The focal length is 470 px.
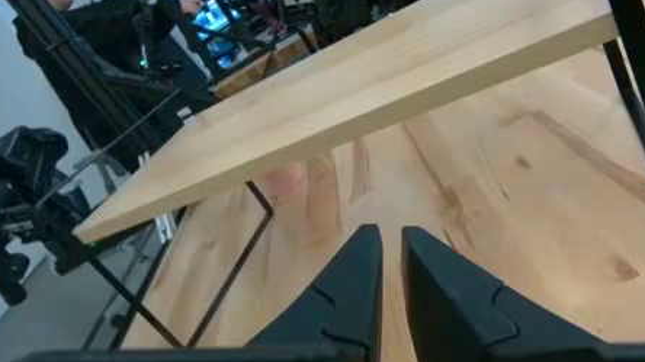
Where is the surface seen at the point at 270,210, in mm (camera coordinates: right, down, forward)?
(-62, 35, 596)

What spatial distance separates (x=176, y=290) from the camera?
562 mm

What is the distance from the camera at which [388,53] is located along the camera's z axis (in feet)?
0.98

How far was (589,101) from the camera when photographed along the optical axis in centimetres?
39.7

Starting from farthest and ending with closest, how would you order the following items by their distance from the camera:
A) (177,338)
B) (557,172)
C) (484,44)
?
(177,338)
(557,172)
(484,44)

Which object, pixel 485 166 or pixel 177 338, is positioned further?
pixel 177 338

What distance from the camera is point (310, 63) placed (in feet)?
1.36

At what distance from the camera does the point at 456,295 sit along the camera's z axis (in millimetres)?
72

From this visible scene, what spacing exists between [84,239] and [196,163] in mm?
111

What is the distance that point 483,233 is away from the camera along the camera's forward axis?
0.34 meters

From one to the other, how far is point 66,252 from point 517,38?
0.37 meters

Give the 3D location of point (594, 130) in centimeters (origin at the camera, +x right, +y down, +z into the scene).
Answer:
(21.7, -4.1, 35.9)

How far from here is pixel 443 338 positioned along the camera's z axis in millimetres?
77

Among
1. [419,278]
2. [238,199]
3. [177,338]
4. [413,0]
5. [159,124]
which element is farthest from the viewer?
[159,124]

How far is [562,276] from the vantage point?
27.0 cm

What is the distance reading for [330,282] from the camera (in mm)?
76

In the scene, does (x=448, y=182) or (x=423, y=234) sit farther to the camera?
(x=448, y=182)

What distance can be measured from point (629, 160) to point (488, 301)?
1.015ft

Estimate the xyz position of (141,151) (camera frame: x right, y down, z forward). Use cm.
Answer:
(-28.0, -4.6, 76.0)

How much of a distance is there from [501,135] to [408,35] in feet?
0.59

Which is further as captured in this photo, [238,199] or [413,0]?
[238,199]

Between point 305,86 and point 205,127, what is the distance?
131 millimetres

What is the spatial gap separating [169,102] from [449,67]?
0.62 m
